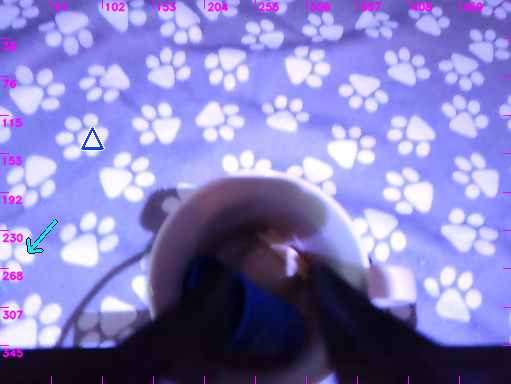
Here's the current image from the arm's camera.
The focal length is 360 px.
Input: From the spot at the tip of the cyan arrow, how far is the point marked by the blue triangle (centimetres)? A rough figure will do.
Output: 8 centimeters
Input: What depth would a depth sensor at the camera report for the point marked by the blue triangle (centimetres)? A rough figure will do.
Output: 24 centimeters
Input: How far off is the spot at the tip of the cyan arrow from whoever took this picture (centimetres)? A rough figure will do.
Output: 21 centimeters
